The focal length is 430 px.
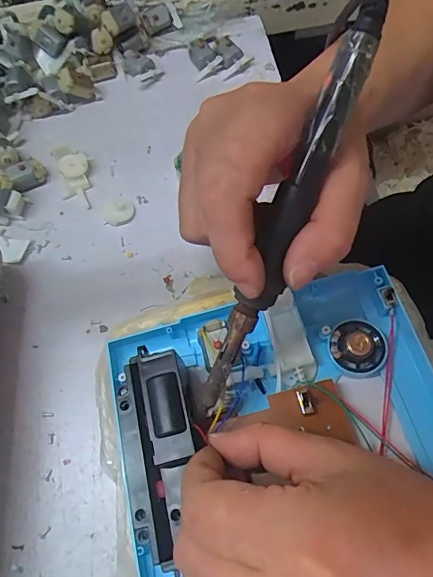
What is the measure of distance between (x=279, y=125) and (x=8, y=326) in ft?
0.751

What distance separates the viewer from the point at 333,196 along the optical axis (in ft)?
0.575

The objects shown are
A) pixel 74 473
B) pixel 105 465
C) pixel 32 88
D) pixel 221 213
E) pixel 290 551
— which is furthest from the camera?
pixel 32 88

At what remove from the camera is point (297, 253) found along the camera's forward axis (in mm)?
175

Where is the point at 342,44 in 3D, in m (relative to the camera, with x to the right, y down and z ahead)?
(0.048, -0.093, 0.163)

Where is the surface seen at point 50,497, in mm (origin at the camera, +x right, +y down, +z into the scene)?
(-95, 120, 246)

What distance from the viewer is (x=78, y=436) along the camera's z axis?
0.260m

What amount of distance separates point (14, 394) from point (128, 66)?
0.968 ft

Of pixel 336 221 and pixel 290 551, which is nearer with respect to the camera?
pixel 290 551

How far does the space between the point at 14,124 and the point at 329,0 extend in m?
0.331

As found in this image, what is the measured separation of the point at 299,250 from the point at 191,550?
0.119 metres

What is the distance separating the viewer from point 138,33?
1.294ft

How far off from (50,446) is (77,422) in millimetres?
20

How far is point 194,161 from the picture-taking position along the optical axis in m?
0.188

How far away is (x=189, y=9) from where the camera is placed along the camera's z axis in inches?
16.37

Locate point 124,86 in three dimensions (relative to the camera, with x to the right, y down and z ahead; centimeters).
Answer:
(-8.4, -18.3, 38.8)

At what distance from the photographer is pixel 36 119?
0.374m

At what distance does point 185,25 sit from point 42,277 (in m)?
0.281

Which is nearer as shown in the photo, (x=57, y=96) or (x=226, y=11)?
(x=57, y=96)

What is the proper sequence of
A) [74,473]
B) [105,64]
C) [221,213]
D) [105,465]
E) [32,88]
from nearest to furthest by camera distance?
[221,213], [105,465], [74,473], [32,88], [105,64]

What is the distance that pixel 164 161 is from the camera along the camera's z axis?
34.8 cm

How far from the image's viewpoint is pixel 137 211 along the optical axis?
32.7 centimetres

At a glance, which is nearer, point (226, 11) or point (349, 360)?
point (349, 360)
